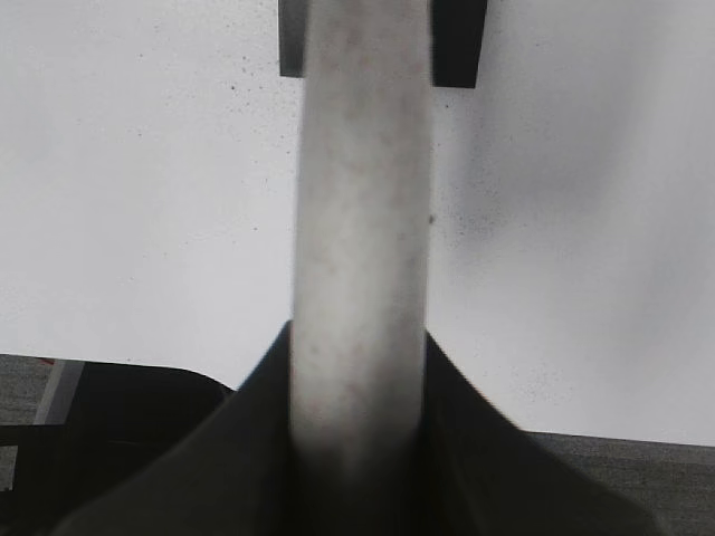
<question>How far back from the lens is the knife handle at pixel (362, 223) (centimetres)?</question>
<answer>8 cm</answer>
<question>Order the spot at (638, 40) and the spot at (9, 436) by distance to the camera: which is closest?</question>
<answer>The spot at (638, 40)</answer>
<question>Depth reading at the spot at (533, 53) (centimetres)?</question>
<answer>22 cm</answer>
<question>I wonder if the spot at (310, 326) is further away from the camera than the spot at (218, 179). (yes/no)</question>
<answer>No</answer>
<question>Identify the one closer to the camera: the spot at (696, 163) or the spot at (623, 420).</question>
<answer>The spot at (696, 163)</answer>
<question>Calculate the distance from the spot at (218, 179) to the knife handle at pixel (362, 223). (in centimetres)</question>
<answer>18 cm</answer>
